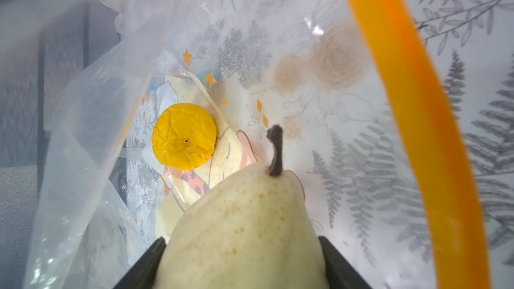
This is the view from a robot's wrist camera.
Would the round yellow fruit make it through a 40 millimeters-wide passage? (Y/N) N.
